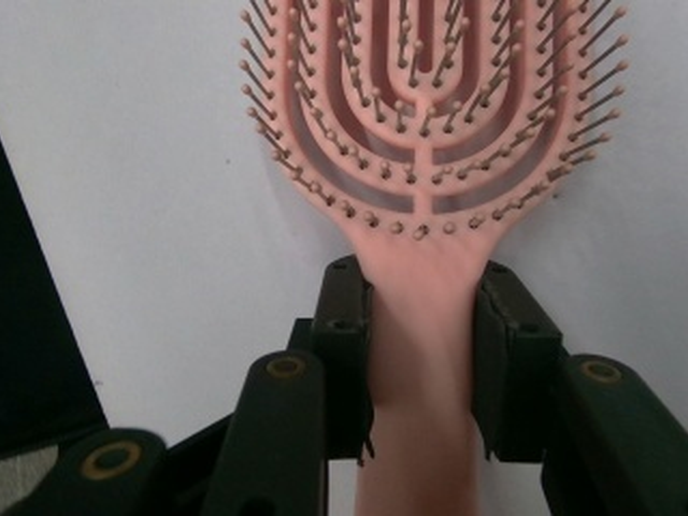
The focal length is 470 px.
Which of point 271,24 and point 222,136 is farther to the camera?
point 222,136

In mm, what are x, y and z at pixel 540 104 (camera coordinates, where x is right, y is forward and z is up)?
(33, 76, 25)

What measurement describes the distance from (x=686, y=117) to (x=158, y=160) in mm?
124

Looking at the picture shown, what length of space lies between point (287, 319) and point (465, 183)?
0.186 ft

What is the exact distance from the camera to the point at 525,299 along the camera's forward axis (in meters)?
0.076

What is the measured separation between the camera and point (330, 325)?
0.233 feet

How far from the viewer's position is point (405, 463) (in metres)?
0.083

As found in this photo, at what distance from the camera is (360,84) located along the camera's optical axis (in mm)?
76

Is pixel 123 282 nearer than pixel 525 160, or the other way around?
pixel 525 160

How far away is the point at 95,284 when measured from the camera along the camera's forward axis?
11.8cm

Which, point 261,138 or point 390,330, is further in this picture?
point 261,138

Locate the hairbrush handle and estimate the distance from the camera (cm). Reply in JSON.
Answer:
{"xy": [420, 431], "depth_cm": 8.2}

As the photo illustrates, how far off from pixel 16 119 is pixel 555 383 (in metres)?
0.134

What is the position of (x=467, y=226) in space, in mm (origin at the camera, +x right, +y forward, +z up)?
(21, 78, 5)

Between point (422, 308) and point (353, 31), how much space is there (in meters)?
0.047

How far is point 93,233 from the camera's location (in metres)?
0.118

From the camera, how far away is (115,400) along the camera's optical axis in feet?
0.388

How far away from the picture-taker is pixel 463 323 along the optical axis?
8.1cm
